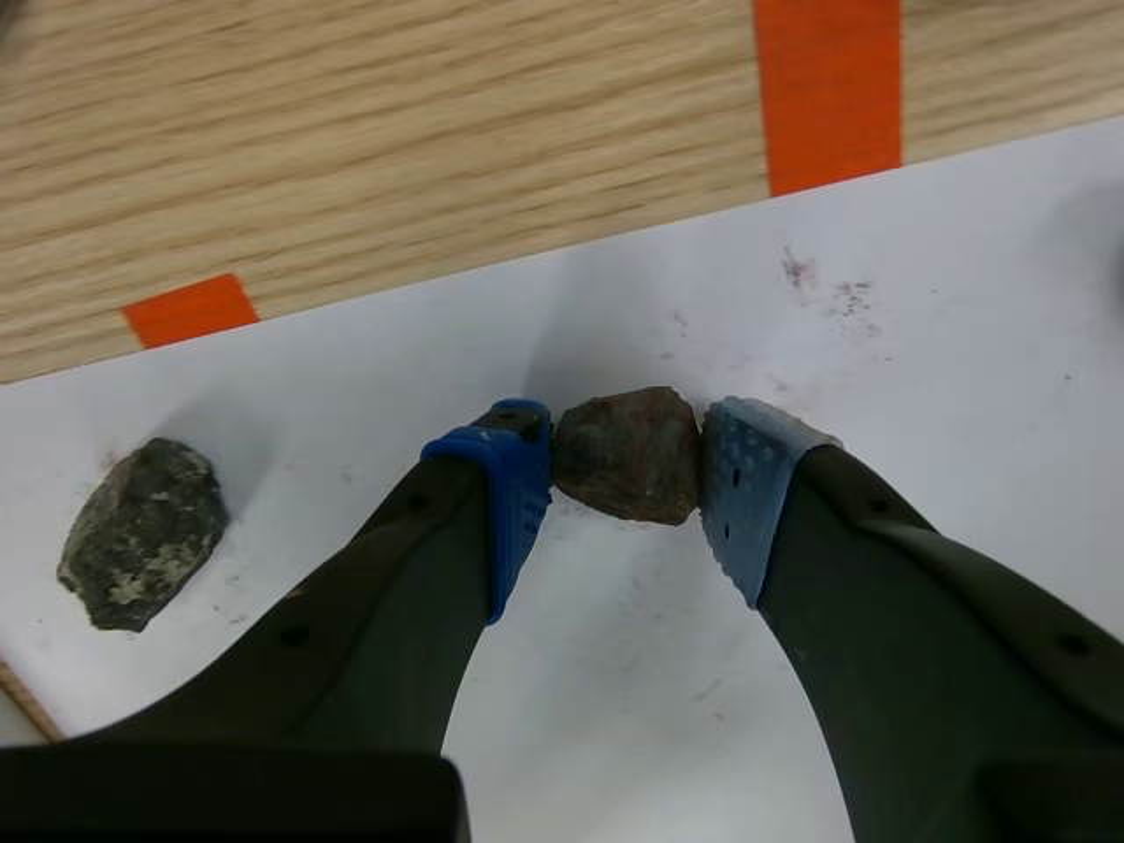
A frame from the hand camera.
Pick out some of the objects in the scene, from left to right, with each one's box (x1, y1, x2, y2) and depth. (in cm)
1. white paper sheet: [0, 121, 1124, 841], 11.4 cm
2. dark gray rock: [56, 437, 228, 632], 10.9 cm
3. orange tape strip: [123, 274, 258, 348], 10.9 cm
4. dark gray rock: [551, 386, 701, 525], 12.6 cm
5. orange tape strip: [753, 0, 903, 195], 9.7 cm

